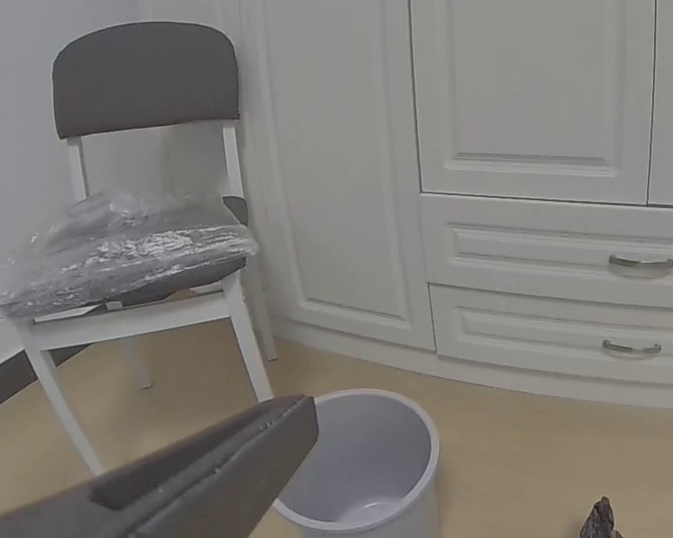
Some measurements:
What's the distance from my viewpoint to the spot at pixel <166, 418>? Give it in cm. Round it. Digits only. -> 106
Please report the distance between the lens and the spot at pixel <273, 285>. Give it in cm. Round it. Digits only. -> 117
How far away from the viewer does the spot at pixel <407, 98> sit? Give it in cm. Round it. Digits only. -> 74
